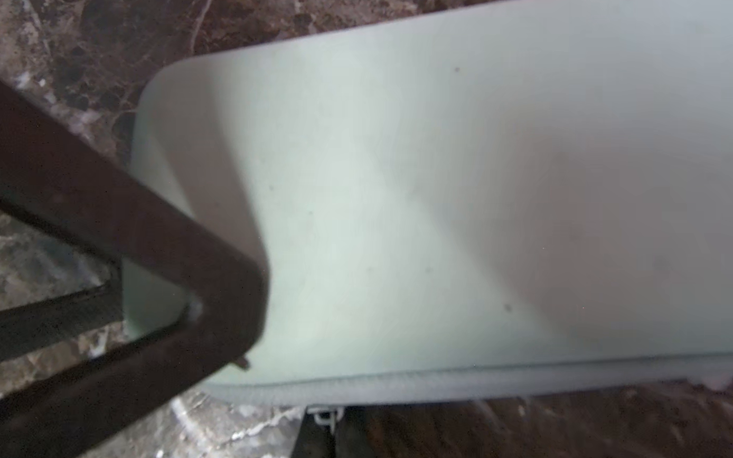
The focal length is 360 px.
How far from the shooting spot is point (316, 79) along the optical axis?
83mm

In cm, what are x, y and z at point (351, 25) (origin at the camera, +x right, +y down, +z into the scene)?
(-0.7, -7.5, 13.6)

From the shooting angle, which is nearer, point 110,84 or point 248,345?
point 248,345

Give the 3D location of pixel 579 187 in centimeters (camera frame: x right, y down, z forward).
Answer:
(4.2, -0.8, 7.7)

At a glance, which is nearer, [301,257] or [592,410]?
[301,257]

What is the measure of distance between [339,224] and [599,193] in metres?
0.053

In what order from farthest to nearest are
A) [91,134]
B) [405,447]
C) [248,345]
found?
[91,134] > [405,447] > [248,345]

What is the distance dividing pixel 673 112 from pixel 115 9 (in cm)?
20.1

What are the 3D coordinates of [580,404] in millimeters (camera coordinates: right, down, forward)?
(53, 41, 100)

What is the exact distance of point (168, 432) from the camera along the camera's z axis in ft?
0.324

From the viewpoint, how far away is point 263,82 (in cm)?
8.3

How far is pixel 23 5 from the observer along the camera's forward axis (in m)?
0.147

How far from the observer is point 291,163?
0.078 metres

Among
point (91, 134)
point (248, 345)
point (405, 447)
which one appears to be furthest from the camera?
point (91, 134)

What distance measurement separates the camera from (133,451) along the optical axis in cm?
9.8

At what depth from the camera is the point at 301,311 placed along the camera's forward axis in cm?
7.1

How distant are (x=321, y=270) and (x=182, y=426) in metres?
0.068

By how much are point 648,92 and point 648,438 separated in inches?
3.04

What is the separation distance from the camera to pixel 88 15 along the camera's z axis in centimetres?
14.4

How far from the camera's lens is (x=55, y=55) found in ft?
0.453

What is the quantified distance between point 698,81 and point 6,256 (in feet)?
0.680

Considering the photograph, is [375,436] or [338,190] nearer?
[338,190]

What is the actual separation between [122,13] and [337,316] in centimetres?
16.5
